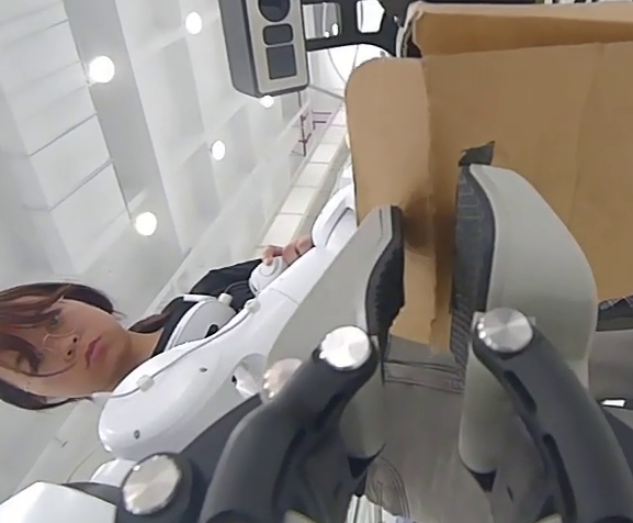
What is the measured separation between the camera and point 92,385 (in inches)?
31.49

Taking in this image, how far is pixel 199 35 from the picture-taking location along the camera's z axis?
5.011 meters

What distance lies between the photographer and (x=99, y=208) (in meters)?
4.586

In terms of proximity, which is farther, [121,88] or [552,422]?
[121,88]

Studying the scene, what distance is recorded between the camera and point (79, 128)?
4.373 meters

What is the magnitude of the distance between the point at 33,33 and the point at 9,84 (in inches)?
16.44

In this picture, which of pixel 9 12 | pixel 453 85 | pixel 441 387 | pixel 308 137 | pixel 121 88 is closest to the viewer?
pixel 453 85

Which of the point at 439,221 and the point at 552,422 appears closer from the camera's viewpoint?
the point at 552,422

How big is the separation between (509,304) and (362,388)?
0.032 m

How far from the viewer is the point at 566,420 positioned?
67 millimetres

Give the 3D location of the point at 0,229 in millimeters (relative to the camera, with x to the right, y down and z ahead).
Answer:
(-2153, -243, 4141)

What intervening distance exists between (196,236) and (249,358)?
493.0cm

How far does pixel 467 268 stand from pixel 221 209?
221.16 inches

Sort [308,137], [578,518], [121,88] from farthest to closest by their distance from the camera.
[308,137], [121,88], [578,518]

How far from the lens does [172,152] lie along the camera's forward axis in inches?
196.07

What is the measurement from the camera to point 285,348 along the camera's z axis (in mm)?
93

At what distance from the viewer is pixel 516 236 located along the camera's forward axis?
0.095 m

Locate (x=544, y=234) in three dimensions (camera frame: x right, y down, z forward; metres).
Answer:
(0.043, -0.005, 0.094)

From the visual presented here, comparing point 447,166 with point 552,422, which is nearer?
point 552,422

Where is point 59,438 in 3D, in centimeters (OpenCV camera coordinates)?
(-181.4, 125.7, 436.9)

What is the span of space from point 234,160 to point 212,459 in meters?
5.821

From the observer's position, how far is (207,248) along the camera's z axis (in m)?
5.476

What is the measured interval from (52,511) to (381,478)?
374mm
